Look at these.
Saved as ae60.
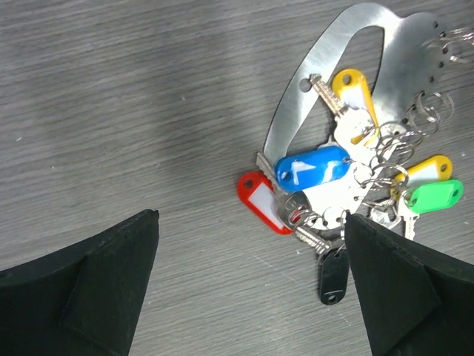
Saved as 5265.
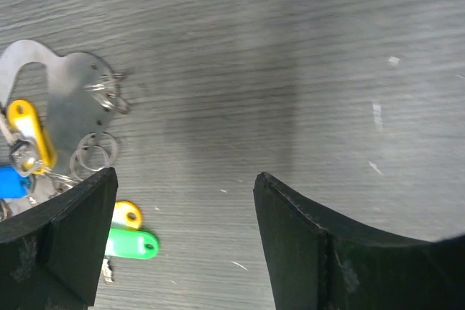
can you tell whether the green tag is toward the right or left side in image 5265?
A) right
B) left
B) left
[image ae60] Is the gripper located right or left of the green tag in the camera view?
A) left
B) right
A) left
